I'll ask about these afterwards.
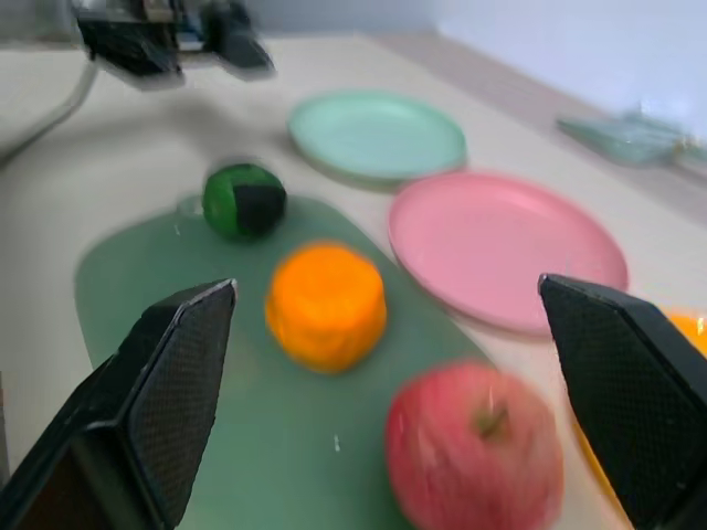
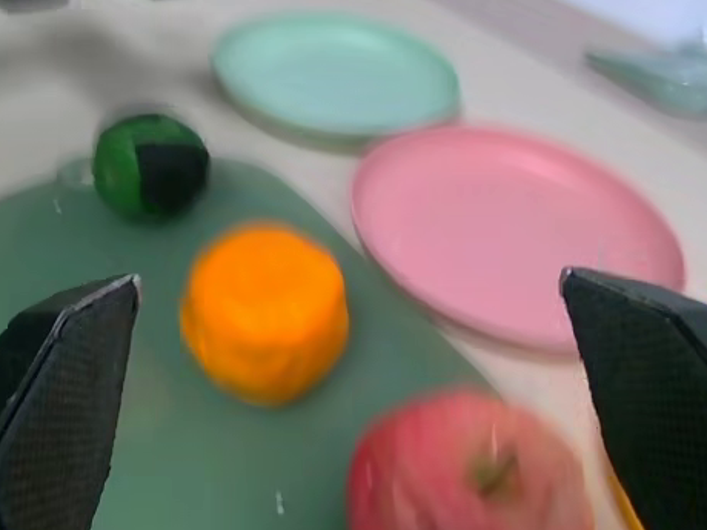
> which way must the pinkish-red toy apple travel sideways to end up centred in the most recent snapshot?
left
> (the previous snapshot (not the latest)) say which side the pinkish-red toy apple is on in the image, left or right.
right
